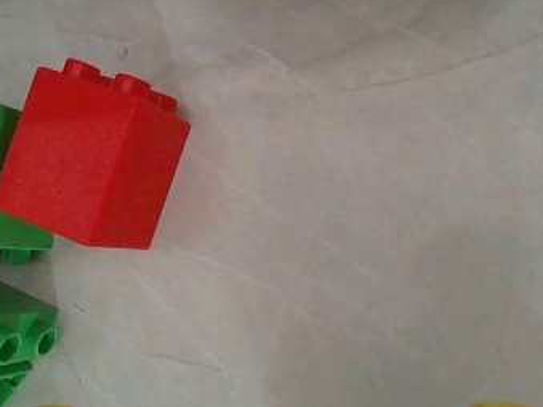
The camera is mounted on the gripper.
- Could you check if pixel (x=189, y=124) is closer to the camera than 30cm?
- yes
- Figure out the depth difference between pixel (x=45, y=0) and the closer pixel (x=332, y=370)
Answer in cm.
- roughly 3.7cm
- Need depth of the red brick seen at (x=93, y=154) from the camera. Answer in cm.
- roughly 15.2cm
